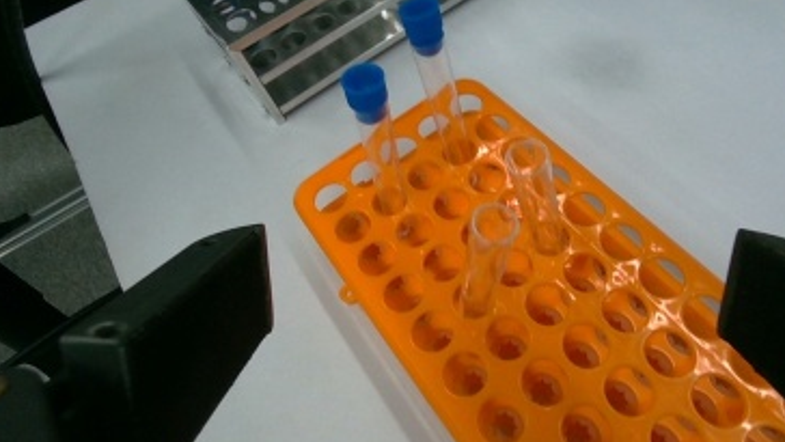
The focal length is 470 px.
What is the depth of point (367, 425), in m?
0.230
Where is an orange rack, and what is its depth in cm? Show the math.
Pixel: (596, 376)
Edges: (445, 421), (674, 241)
Size in the image = sqrt((674 - 445)^2 + (421 - 241)^2) = 291 px
Real size ≈ 12.4 cm
Distance from the camera = focal length * real size / size in the image = 470 * 12.4 / 291 = 20.0 cm
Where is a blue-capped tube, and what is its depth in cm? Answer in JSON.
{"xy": [361, 80], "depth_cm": 17.2}
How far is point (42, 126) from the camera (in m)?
1.387
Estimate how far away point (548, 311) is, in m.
0.203
